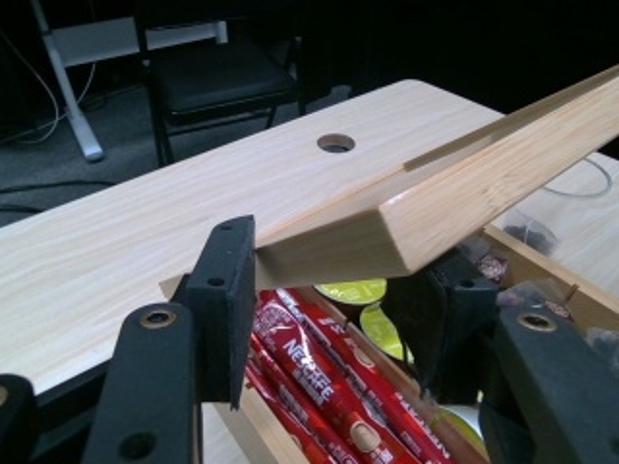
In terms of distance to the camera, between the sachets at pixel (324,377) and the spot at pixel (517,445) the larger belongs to the sachets at pixel (324,377).
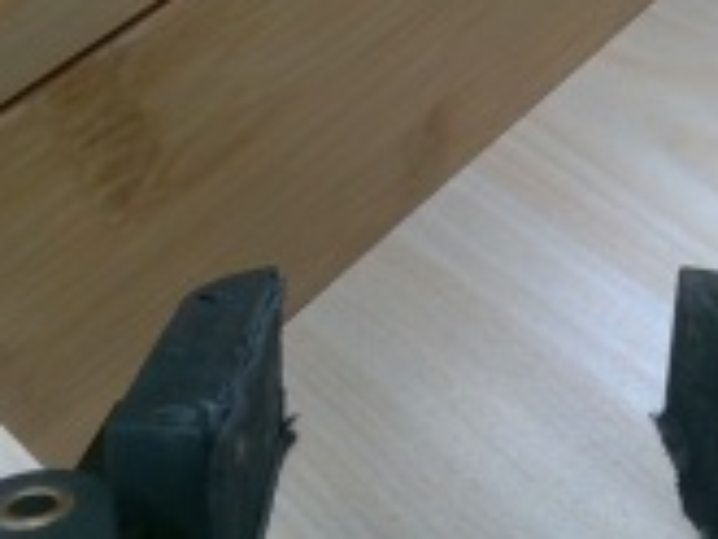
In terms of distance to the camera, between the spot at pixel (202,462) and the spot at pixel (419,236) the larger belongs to the spot at pixel (419,236).
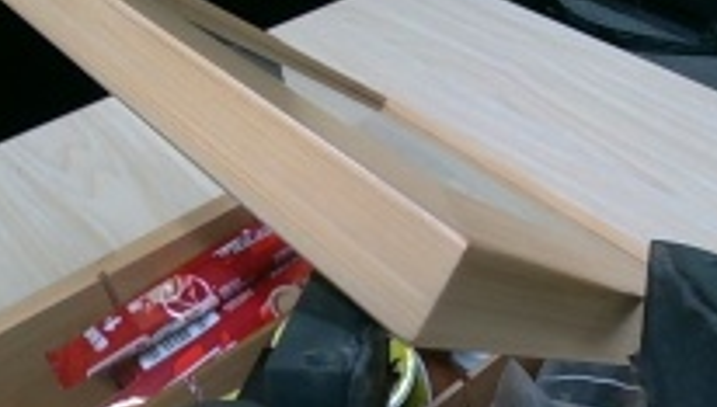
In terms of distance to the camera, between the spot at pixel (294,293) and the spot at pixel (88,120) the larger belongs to the spot at pixel (88,120).
